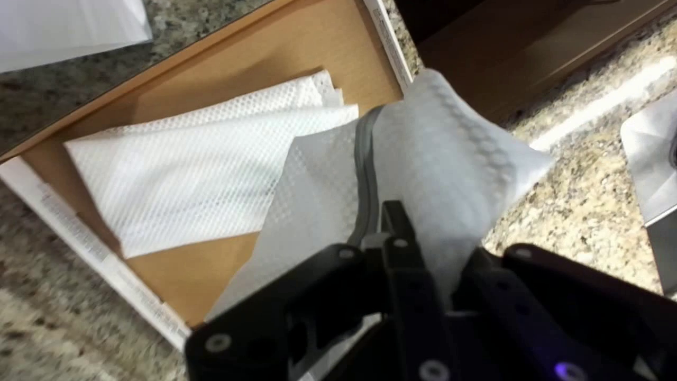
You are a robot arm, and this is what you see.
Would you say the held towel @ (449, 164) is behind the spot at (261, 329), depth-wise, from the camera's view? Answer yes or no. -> yes
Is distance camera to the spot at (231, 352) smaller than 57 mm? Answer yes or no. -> no
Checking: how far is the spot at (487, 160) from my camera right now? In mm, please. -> The spot at (487, 160) is at a depth of 135 mm.
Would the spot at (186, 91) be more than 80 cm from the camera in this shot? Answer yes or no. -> no
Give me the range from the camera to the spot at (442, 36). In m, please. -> The spot at (442, 36) appears at a camera distance of 1.107 m.
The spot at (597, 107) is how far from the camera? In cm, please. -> Along the camera's viewing axis, the spot at (597, 107) is 52.4 cm out.
